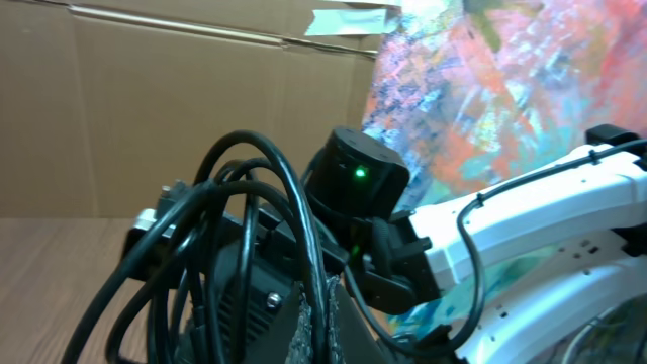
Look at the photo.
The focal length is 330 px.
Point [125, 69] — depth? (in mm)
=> 636 millimetres
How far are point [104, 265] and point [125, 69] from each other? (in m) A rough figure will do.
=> 0.38 metres
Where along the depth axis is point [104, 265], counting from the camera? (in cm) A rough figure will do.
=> 62 centimetres
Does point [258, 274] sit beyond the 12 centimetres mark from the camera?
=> yes
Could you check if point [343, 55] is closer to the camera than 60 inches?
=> yes
